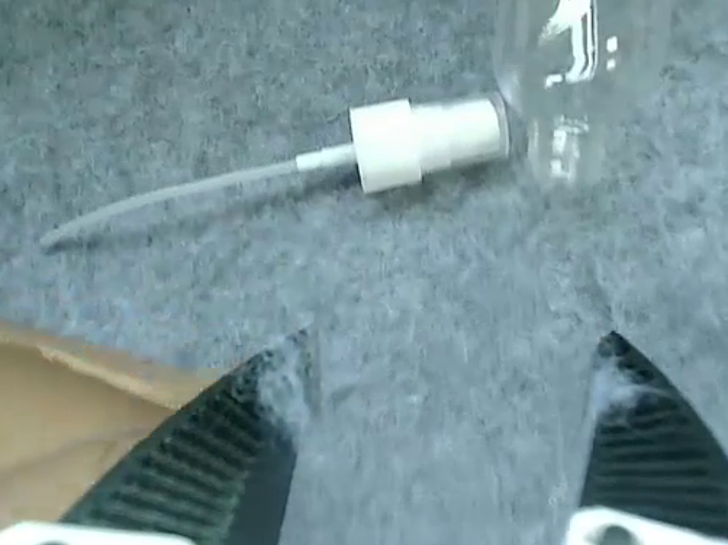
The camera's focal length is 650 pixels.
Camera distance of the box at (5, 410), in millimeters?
Depth: 207 millimeters.

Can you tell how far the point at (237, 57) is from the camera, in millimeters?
199 millimeters from the camera.

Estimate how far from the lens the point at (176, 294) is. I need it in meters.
Approximately 0.201 meters.

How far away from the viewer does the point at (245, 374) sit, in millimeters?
Its depth is about 114 millimeters.

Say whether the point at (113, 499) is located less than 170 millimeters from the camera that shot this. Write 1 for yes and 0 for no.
1

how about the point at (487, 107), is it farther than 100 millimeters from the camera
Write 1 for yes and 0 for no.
1

